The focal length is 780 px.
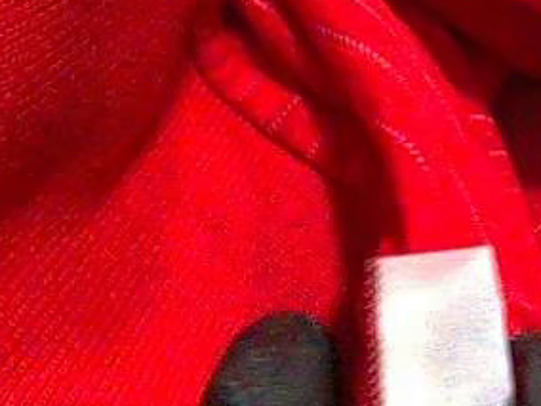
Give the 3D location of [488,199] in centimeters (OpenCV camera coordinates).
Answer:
(2.9, 0.0, 10.3)

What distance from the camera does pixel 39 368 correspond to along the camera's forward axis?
0.086 meters

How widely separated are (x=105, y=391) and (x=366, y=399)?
29 mm

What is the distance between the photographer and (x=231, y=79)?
0.391ft

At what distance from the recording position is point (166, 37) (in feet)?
0.319

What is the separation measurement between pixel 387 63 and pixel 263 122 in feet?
0.071

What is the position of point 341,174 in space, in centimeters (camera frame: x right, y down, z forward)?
(1.0, -0.4, 11.3)

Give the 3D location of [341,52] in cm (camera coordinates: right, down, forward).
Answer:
(1.0, -2.0, 10.7)

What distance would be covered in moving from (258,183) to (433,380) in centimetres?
4.2

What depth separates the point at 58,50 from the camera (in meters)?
0.082

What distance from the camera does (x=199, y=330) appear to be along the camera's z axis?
0.321ft

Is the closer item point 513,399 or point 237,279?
point 513,399

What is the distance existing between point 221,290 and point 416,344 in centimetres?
2.8

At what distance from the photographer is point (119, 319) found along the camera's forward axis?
3.69 inches

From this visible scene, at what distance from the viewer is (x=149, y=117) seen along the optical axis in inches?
4.07

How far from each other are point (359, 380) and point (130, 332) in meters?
0.028

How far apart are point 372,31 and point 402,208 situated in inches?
1.03

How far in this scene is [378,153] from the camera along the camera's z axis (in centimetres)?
10.2

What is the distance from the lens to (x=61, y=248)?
0.303ft

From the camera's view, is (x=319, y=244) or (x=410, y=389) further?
(x=319, y=244)

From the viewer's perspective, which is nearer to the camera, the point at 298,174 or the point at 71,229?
the point at 71,229
